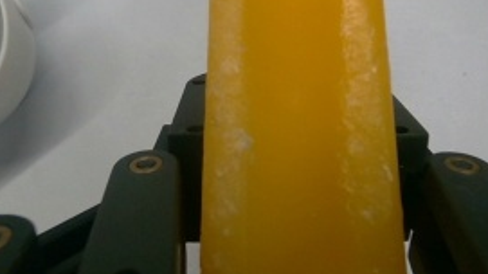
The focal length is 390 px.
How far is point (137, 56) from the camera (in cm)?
19.6
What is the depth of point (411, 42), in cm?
20.9
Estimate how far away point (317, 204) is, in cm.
7.0
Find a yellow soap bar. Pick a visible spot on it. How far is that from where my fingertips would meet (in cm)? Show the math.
Where the fingertips would meet: pixel (273, 96), depth ~ 10.8 cm
Yellow soap bar: pixel (301, 255), depth ~ 6.8 cm
Forward = object depth - fingertip depth = 6.8 - 10.8 = -4.0 cm
Right of the fingertips ~ 0.3 cm
Down from the fingertips ~ 2.9 cm
Straight-line distance = sqrt(forward**2 + right**2 + down**2) = sqrt((-4.0)**2 + 0.3**2 + 2.9**2) = 4.9 cm
